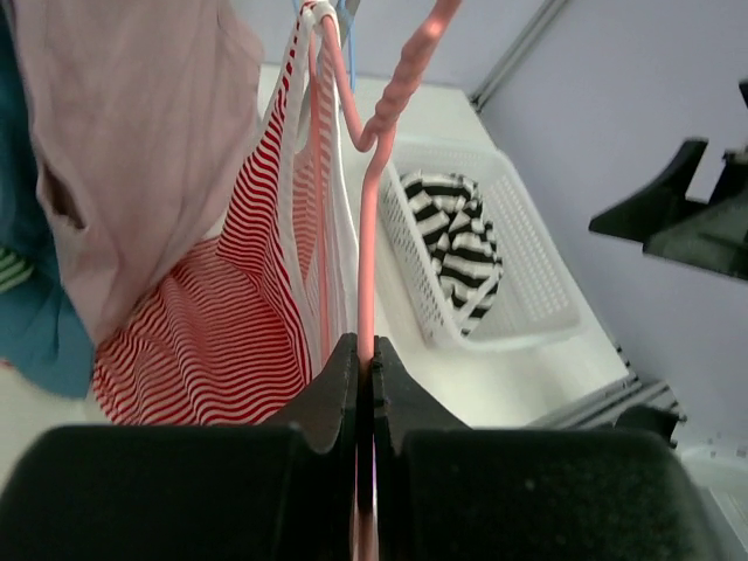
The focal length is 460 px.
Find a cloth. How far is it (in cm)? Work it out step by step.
Position in the image: (445, 203)
Opposite edges: (435, 173), (487, 312)
Apparent span = √((487 - 435)² + (312 - 173)²) = 148 px
Physical span ≈ 21.9 cm
Distance from the camera = focal length × physical span / apparent span = 460 × 21.9 / 148 = 68.1 cm
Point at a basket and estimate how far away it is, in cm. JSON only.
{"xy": [535, 310], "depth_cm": 72.9}
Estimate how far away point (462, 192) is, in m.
0.67
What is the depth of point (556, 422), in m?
0.69
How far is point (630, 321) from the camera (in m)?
0.89
